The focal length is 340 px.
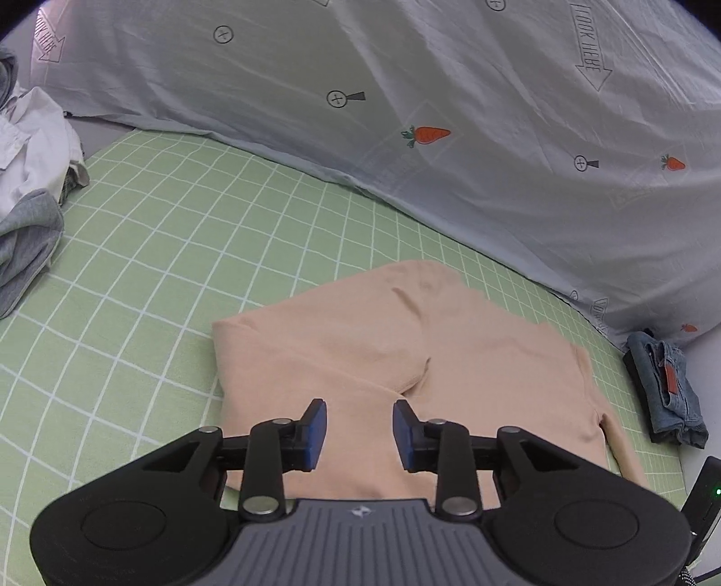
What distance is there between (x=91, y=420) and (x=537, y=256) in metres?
0.695

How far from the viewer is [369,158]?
1.508ft

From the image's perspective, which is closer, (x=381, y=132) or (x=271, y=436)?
(x=271, y=436)

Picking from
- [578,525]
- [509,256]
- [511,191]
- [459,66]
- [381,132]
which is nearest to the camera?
[578,525]

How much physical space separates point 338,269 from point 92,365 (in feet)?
0.839

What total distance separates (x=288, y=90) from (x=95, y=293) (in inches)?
13.89

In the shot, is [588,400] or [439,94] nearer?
[439,94]

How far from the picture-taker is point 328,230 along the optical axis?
390mm

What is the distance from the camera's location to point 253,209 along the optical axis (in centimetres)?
35.4

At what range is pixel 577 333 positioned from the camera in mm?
563

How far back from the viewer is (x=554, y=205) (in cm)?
49.5

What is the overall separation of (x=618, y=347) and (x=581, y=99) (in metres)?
0.600

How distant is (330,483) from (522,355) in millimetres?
324

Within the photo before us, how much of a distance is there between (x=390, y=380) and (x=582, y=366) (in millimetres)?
385

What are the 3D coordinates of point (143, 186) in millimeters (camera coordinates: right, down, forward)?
(-244, -160, 299)

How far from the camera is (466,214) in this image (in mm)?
528

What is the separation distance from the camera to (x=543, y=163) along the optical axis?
43.3cm

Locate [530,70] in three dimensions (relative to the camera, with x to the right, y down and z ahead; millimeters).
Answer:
(239, -360, 321)

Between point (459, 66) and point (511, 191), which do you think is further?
point (511, 191)

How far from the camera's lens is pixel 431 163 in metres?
0.462

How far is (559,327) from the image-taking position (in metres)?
0.536

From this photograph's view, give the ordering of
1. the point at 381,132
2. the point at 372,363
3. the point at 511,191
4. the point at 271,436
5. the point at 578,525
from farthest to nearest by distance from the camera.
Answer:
the point at 511,191 > the point at 381,132 > the point at 372,363 > the point at 271,436 > the point at 578,525

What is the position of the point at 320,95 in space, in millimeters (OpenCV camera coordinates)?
(-53, -315, 374)
